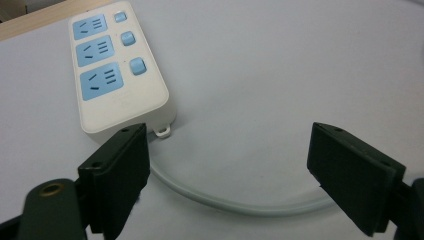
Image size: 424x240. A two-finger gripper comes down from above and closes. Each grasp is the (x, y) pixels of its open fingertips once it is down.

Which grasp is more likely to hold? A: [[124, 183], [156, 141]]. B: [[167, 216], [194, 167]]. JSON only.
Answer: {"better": "B", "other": "misses"}

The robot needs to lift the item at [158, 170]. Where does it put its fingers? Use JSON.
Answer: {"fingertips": [[194, 221], [211, 179]]}

